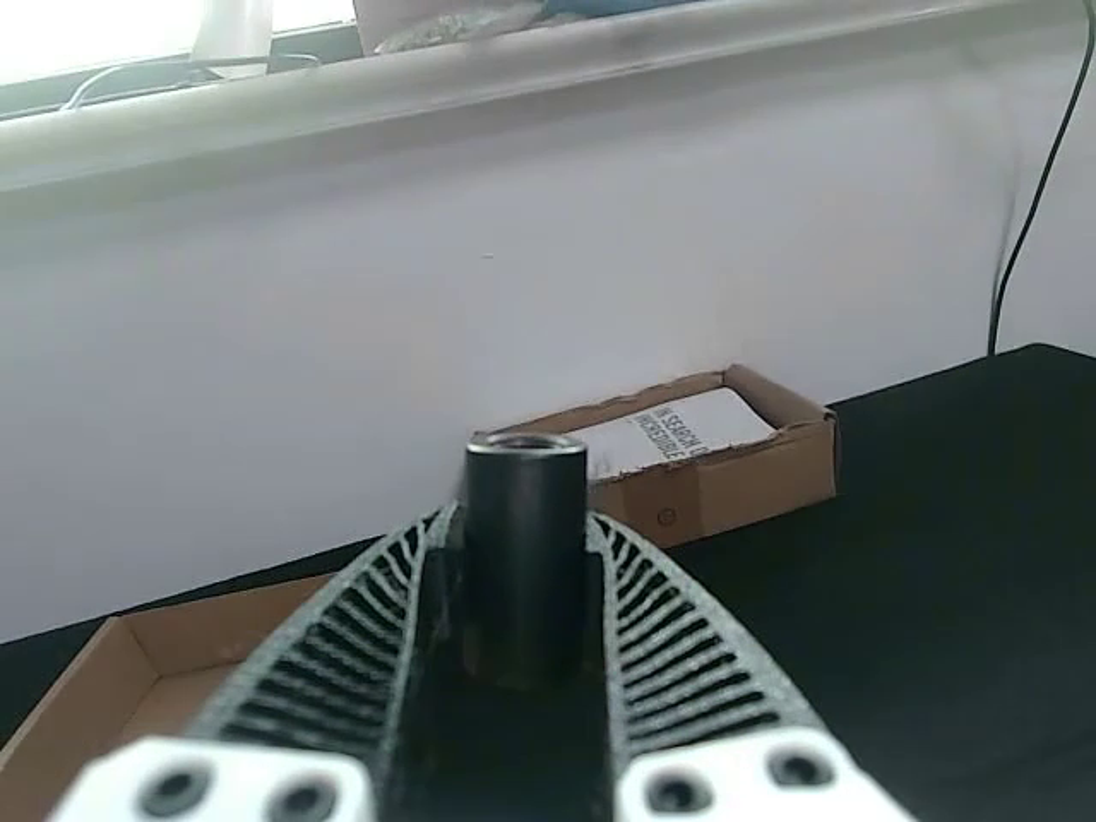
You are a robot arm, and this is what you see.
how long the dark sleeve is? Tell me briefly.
Looks like 0.041 meters.
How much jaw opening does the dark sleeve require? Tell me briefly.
Around 0.020 meters, I'd say.
